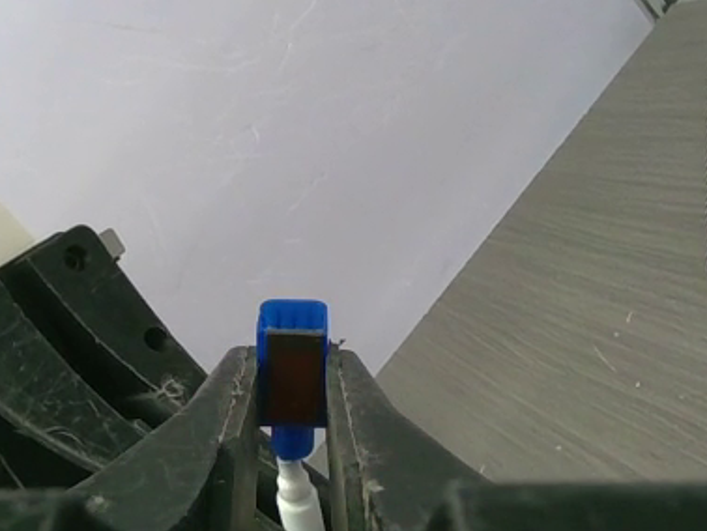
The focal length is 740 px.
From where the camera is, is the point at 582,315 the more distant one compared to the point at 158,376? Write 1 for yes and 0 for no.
1
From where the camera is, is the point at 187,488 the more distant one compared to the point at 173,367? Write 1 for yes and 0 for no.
0
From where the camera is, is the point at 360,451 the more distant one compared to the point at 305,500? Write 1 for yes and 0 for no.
0
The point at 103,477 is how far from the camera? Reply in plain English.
Approximately 8.1 cm.
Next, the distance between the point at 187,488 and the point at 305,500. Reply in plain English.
They're about 9.7 cm apart.
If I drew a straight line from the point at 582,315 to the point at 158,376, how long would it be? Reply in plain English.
I get 49.6 cm.
